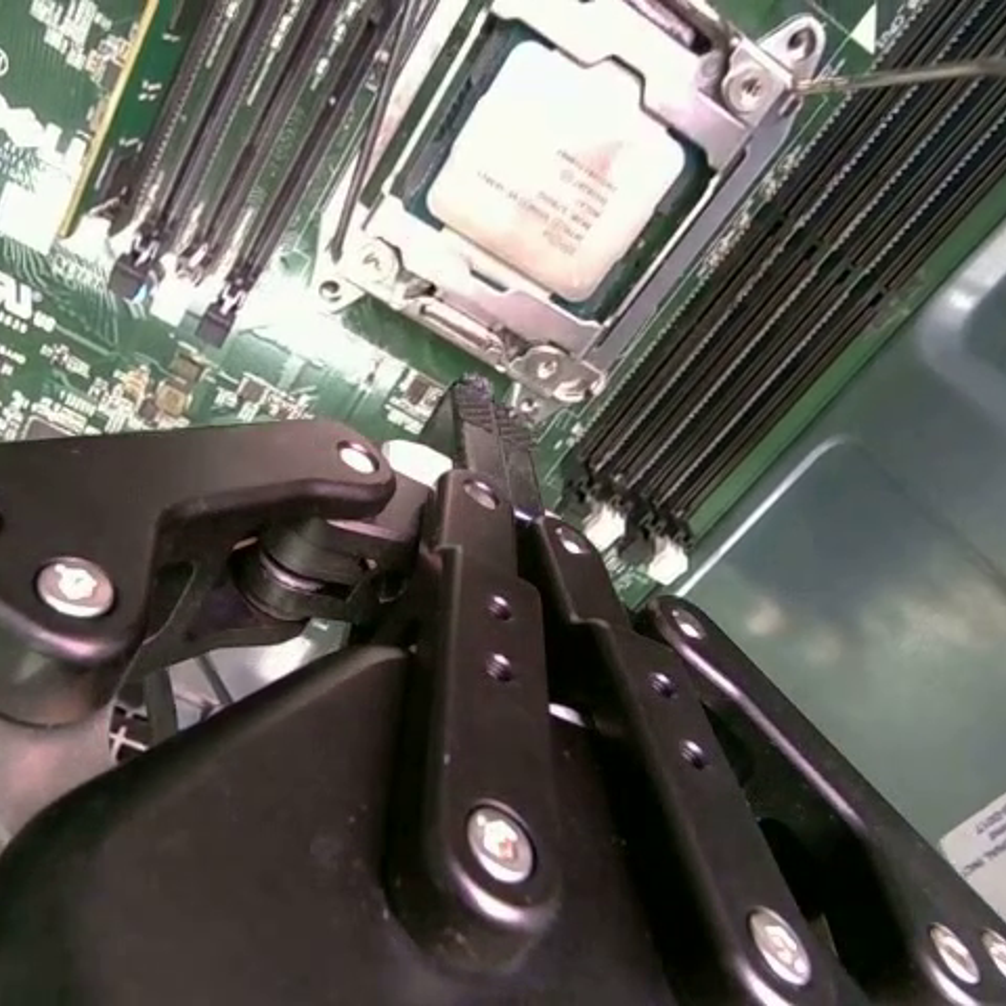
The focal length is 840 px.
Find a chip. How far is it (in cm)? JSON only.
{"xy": [558, 172], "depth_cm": 17.1}
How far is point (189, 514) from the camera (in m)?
0.088
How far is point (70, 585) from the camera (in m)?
0.070
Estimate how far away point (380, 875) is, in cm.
6.4
